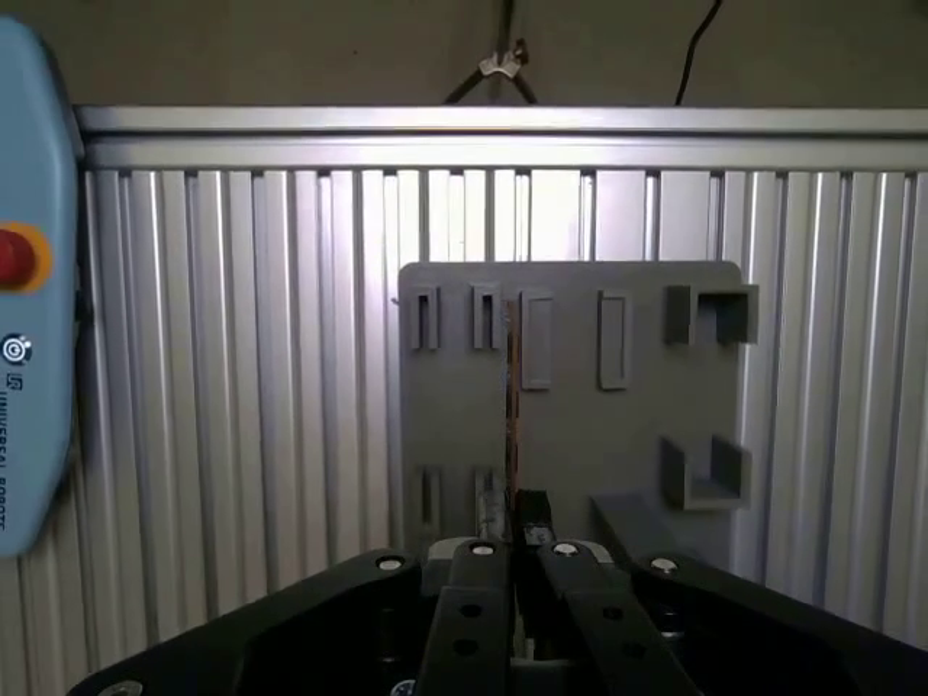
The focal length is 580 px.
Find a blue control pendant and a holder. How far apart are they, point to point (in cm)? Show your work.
Blue control pendant: pixel (29, 364), depth ≈ 30.7 cm
Holder: pixel (638, 421), depth ≈ 35.0 cm
Offset across the image ≈ 34.4 cm
Depth offset = 35.0 - 30.7 = 4.3 cm
Distance = sqrt(offset across the image^2 + depth offset^2) = sqrt(34.4^2 + 4.3^2) = 34.7 cm
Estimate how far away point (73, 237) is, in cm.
30.6
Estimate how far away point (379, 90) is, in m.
1.07
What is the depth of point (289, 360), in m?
0.35
